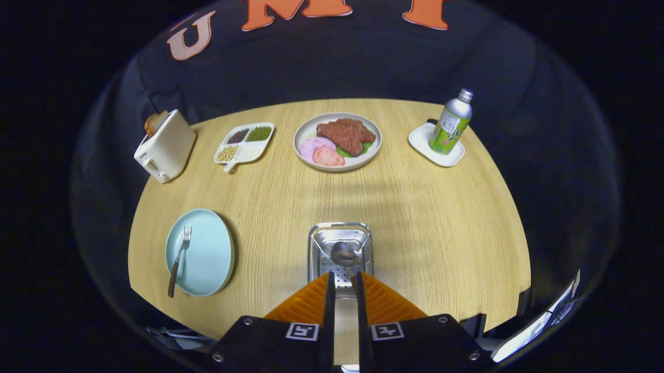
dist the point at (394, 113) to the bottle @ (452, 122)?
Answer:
They're about 23.7 centimetres apart.
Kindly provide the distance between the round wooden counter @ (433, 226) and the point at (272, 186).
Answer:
Straight line: 33.1 centimetres.
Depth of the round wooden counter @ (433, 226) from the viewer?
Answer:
Maybe 29.7 centimetres.
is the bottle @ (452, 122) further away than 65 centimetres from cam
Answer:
Nope.
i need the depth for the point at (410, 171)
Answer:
The camera is 37.4 centimetres from the point at (410, 171).
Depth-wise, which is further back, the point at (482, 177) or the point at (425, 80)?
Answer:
Looks like the point at (425, 80).
